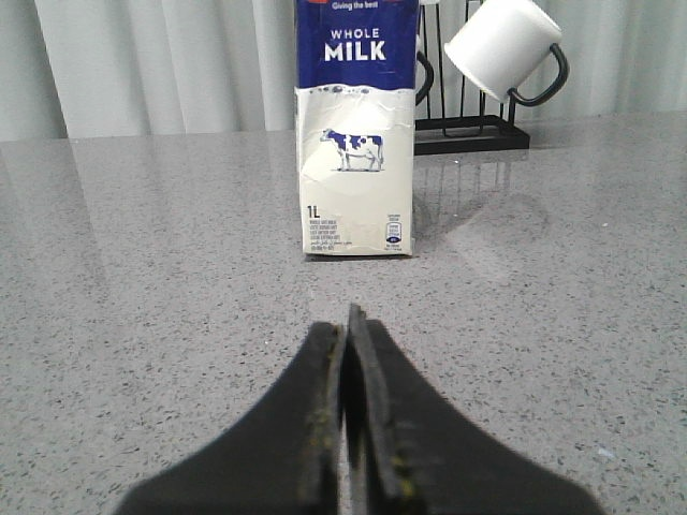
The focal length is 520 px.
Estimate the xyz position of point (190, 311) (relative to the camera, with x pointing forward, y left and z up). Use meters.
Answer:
(0.309, 0.090, -0.046)

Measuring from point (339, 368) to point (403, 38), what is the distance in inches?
9.79

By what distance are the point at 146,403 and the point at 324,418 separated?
18.8 centimetres

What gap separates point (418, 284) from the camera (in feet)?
1.06

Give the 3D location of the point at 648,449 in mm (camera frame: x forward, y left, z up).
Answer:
(199, -114, -81)

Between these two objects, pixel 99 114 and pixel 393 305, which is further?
pixel 99 114

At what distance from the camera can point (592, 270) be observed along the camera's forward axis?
0.33m

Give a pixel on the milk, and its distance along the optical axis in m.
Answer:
[356, 129], 0.323 m

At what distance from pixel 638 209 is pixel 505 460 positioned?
1.363ft

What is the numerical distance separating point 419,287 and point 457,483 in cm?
26.3

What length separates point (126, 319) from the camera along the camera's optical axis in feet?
1.00

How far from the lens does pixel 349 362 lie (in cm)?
11.1

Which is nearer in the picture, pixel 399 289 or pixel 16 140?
pixel 399 289

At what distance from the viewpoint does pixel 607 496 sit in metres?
0.18

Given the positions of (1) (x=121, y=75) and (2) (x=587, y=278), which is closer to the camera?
(2) (x=587, y=278)

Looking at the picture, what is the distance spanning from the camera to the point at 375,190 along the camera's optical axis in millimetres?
336

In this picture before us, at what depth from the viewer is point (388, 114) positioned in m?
0.32

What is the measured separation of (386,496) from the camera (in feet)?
0.21
